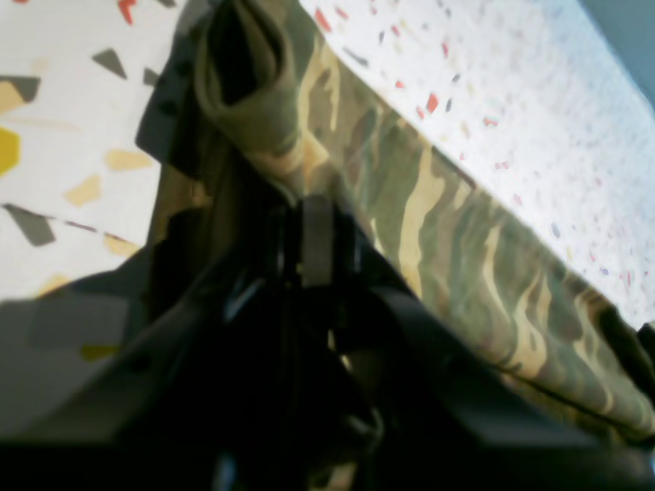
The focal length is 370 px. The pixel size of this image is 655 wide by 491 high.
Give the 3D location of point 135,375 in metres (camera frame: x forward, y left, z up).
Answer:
(0.059, 0.031, -0.021)

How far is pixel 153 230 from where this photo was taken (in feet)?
0.364

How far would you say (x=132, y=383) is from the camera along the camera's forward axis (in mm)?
57

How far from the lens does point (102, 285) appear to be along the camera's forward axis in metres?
0.104

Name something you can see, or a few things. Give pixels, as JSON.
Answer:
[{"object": "T-shirt", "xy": [464, 245]}]

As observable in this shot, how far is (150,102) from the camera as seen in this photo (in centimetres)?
12.2

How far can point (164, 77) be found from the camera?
126mm

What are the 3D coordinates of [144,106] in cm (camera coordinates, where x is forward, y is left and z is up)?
(12.1, 6.1, 4.6)

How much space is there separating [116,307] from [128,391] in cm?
5.8

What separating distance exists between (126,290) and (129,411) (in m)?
0.064

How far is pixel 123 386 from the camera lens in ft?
0.186

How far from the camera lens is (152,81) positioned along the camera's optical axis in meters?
0.123

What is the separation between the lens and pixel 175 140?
119 mm
